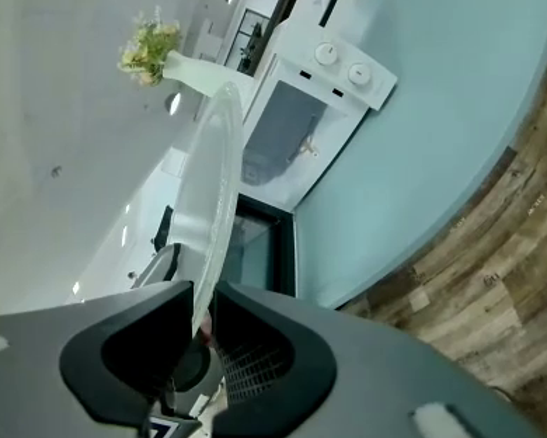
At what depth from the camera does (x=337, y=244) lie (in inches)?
17.14

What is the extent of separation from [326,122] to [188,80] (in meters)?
0.362

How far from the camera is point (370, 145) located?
425 mm

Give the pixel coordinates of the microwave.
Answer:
[303,127]

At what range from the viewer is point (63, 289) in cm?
198.3

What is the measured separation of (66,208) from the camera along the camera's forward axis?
225.7 centimetres

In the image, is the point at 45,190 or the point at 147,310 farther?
the point at 45,190

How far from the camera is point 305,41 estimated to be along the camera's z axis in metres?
0.302

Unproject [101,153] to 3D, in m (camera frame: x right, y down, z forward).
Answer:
(-3.159, -1.156, 2.941)

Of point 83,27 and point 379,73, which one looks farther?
point 83,27

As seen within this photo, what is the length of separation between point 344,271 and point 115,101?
4925mm

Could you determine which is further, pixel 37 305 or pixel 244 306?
pixel 37 305

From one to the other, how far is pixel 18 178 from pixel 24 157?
1.085ft

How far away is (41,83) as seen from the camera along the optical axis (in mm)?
1277

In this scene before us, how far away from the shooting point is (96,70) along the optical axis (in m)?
2.146

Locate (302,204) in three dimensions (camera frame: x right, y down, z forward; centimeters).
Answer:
(8.0, -4.0, 60.4)

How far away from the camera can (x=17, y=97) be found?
1027 mm

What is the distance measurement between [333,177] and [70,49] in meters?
3.737
